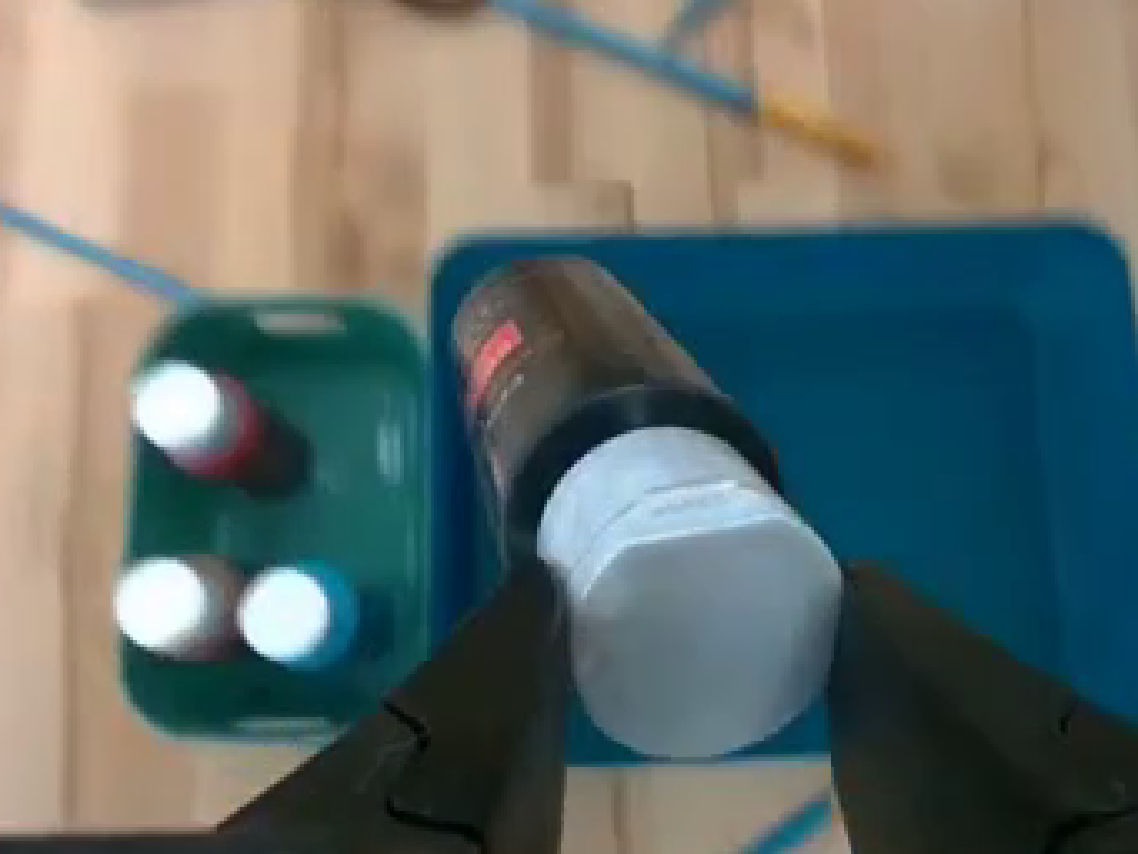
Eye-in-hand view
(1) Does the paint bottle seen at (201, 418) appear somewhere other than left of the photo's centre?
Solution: no
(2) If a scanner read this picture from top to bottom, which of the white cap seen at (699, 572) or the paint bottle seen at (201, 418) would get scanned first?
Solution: the paint bottle
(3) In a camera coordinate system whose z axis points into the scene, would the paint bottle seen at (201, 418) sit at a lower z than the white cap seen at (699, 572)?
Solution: no
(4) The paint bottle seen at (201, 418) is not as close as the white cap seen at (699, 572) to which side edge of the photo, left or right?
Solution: right
